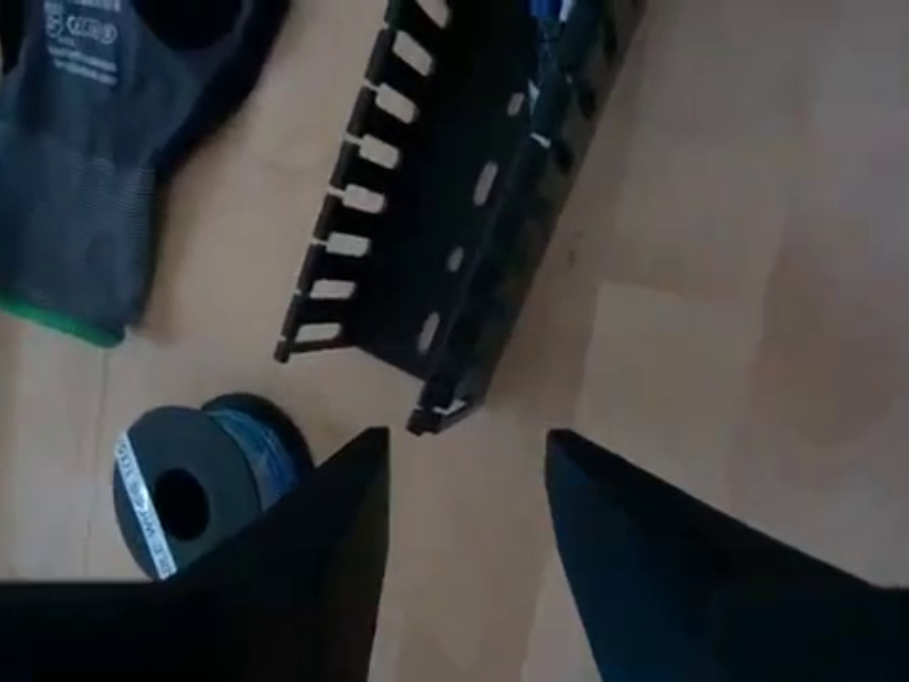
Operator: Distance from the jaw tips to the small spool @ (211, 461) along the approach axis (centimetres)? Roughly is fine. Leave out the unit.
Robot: 8
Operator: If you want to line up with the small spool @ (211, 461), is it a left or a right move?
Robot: left
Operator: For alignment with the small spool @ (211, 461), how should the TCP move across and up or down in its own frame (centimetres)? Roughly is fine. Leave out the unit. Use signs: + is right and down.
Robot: -8, 5
